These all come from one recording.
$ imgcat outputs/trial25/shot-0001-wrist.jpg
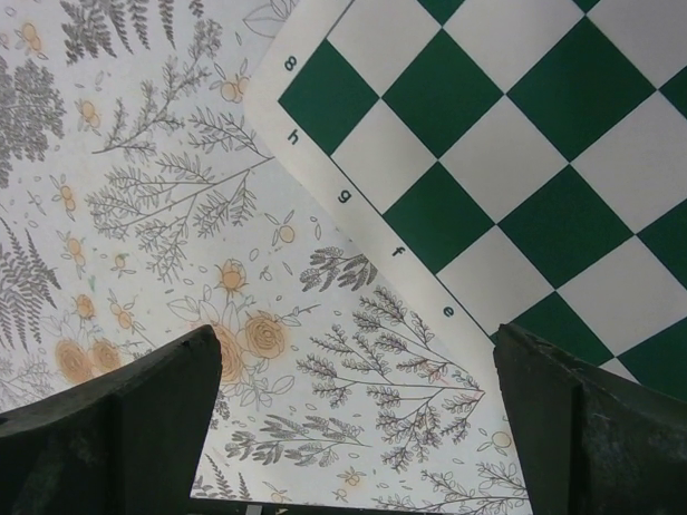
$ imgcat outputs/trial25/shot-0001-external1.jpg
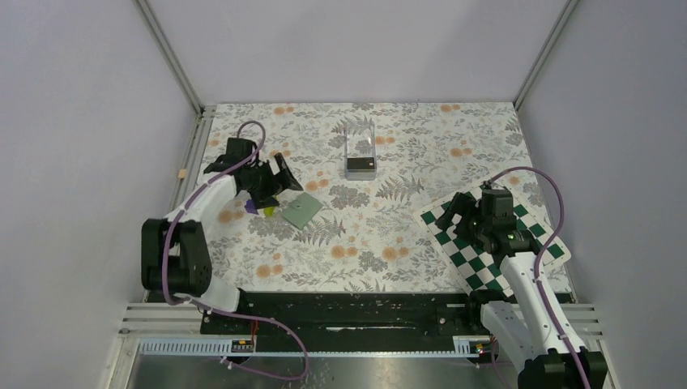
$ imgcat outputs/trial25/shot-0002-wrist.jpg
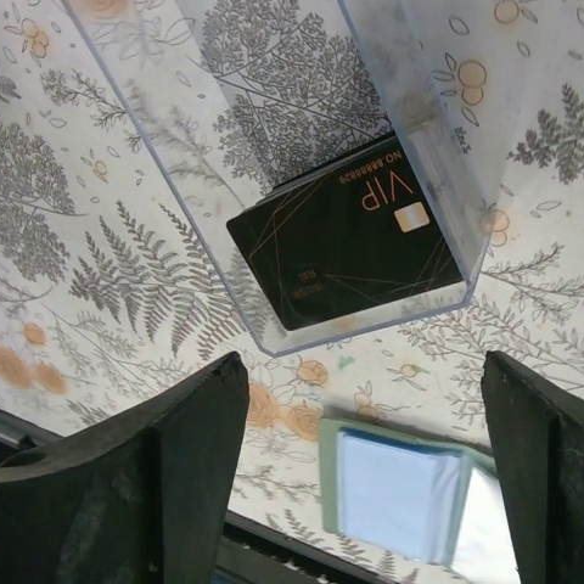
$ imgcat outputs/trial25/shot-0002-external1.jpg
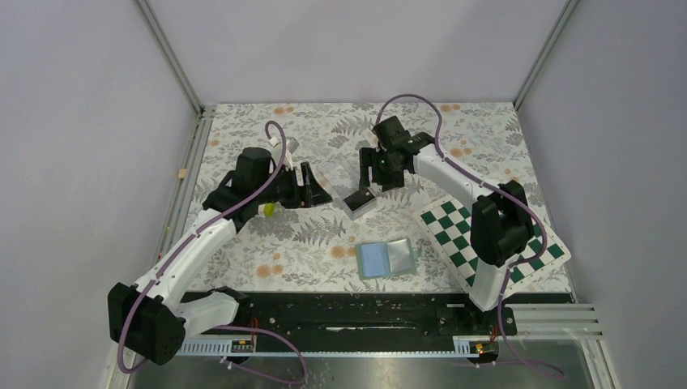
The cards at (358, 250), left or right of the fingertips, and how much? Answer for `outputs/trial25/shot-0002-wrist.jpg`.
left: 0.3 cm
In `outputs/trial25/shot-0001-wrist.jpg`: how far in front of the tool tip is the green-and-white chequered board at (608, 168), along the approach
6.5 cm
